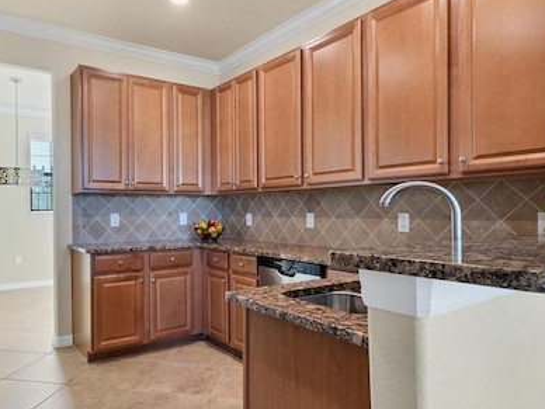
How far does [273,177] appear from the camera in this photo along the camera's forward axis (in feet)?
11.3

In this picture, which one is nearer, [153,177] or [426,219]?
[426,219]

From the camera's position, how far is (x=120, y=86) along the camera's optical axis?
3.55 m

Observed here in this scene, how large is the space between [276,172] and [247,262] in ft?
2.52

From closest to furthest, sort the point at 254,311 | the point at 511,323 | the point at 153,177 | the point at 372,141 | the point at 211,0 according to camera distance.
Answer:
1. the point at 511,323
2. the point at 254,311
3. the point at 372,141
4. the point at 211,0
5. the point at 153,177

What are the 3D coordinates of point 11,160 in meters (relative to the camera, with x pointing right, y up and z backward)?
(-4.00, 0.67, -5.93)

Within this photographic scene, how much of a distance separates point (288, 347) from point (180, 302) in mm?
2620

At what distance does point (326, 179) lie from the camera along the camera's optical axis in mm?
2996

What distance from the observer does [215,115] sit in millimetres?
4139

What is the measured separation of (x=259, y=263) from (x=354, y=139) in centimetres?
116

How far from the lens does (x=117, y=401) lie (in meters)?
2.56

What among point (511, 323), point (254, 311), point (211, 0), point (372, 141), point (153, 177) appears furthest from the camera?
point (153, 177)

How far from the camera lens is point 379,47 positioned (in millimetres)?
2654

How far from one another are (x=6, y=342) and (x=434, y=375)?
4080 mm

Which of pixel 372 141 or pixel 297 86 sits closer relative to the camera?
pixel 372 141

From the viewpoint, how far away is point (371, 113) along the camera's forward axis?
270 cm

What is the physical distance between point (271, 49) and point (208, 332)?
8.80 feet

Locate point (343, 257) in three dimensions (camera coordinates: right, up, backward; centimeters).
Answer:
(14, -11, -90)

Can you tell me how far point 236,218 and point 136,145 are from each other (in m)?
1.33

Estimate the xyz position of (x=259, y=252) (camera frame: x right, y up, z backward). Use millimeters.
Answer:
(-117, -369, -3183)

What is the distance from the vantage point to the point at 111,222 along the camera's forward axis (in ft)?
12.5

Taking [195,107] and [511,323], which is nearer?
[511,323]

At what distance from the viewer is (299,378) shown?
1185mm
